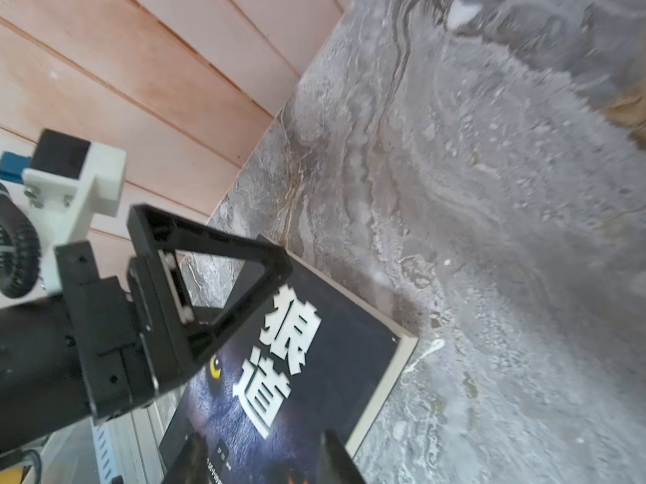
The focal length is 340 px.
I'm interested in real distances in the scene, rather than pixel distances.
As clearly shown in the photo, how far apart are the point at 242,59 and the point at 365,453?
1.061 ft

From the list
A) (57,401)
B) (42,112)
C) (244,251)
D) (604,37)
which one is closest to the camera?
(57,401)

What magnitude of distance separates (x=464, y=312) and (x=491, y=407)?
4.5 cm

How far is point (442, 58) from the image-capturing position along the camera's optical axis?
0.796 feet

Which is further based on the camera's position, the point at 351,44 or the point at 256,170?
the point at 256,170

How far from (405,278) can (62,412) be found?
0.185m

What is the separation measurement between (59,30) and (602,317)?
37.5 centimetres

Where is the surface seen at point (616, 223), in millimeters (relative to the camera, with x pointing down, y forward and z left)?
(-7, 175, -126)

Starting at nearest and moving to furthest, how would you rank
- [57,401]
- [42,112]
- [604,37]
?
[57,401] → [604,37] → [42,112]

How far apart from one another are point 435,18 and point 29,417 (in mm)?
302

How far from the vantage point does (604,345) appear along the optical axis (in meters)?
0.166

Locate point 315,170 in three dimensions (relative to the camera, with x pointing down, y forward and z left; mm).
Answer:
(-53, 283, 9)

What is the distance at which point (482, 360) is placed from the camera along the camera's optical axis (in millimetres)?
189

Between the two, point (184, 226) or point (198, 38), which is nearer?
point (184, 226)

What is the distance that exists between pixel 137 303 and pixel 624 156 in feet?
0.707

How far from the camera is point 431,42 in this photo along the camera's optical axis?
0.250 metres

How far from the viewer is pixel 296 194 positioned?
0.947ft

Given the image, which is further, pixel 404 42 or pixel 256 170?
pixel 256 170

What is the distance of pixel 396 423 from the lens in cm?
20.4

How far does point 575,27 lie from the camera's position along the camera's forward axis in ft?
0.670

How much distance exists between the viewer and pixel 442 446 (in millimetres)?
188

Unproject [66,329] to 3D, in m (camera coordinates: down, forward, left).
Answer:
(0.029, 0.107, 0.091)

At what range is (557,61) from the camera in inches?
8.06
